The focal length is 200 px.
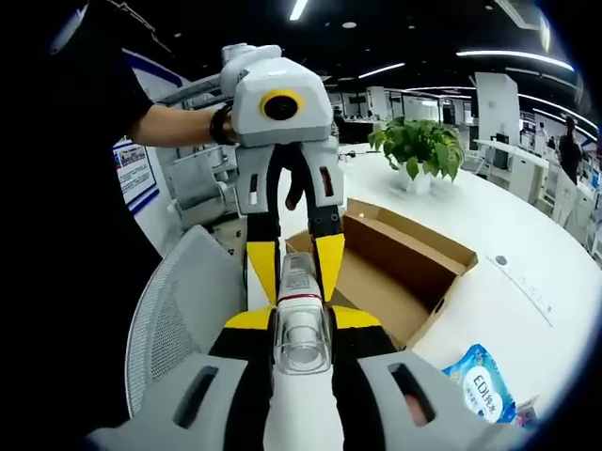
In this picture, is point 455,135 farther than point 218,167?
No

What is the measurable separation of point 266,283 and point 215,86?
2.845 m

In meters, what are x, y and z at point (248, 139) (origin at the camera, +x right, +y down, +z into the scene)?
(-0.041, -0.064, 0.139)

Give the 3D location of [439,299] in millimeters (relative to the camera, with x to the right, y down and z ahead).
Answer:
(234, 131, 258)

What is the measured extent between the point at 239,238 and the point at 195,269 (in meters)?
1.662

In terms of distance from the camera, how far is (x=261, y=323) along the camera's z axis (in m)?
0.087

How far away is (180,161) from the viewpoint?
1.830m

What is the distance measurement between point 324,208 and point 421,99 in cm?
648.4

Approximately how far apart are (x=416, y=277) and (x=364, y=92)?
6325 millimetres

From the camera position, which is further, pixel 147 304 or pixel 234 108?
pixel 147 304

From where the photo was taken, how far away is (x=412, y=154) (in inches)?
22.24

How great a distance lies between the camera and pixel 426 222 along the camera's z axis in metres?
0.504

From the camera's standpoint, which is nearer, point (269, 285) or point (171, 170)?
point (269, 285)

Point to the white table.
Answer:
(527, 254)

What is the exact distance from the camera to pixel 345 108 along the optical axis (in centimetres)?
526.8

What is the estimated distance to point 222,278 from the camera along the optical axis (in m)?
0.371

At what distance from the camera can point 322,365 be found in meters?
0.078

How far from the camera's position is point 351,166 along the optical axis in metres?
1.089
